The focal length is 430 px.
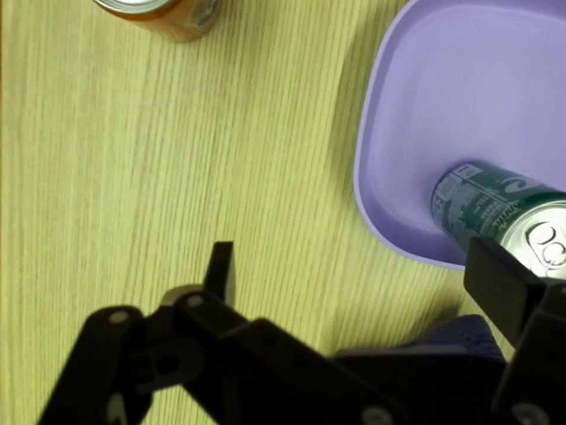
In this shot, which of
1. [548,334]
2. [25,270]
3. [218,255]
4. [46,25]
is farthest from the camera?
[25,270]

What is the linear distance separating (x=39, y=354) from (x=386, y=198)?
0.302 metres

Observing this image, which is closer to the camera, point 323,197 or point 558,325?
point 558,325

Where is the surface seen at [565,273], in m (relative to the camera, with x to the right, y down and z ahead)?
(0.136, 0.030, 0.213)

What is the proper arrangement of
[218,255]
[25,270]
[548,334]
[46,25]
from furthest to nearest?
[25,270] > [46,25] > [218,255] > [548,334]

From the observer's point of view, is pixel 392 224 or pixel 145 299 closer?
pixel 392 224

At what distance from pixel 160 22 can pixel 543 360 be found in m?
0.199

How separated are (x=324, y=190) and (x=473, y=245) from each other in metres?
0.163

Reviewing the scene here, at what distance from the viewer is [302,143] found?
0.304 metres

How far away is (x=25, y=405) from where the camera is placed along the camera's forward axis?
0.357m

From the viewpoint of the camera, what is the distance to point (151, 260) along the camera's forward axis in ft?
1.066

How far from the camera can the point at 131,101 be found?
0.965 feet

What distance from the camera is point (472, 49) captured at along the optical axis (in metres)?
0.287

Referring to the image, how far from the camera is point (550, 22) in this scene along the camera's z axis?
0.283 meters

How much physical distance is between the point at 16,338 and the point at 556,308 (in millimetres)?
374

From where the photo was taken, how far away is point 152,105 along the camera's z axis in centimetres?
29.5

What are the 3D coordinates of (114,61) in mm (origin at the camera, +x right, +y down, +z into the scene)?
(-114, -102, 287)

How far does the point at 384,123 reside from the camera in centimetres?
29.8

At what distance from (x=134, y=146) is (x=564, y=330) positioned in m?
0.276

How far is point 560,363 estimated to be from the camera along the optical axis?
82mm

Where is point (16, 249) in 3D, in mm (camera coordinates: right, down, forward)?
(-203, 28, 321)

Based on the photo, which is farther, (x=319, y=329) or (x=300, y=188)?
(x=319, y=329)

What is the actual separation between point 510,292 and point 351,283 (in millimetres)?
204
